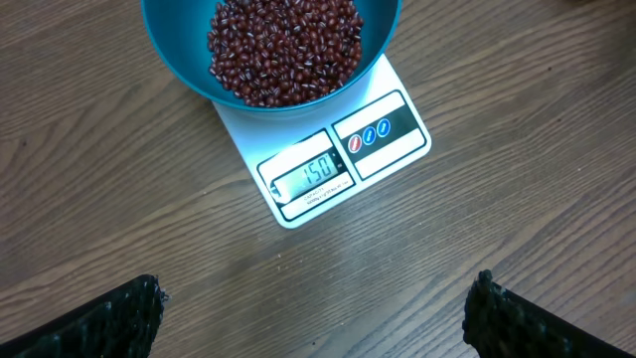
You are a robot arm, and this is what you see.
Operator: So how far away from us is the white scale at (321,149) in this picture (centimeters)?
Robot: 27.6cm
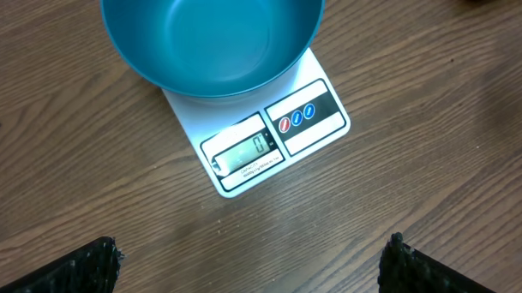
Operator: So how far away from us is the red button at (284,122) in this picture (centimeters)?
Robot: 27.7cm
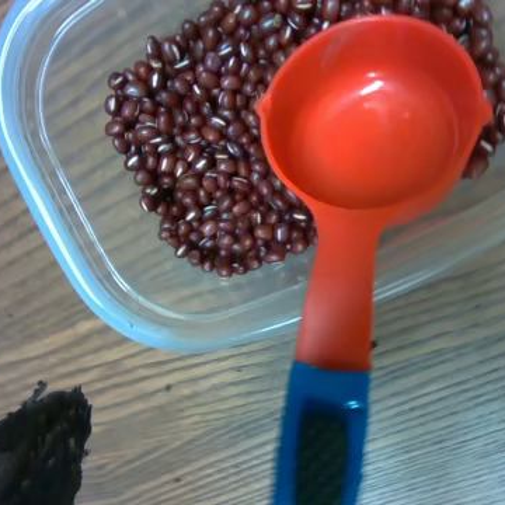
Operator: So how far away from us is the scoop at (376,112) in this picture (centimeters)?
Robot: 14.9cm
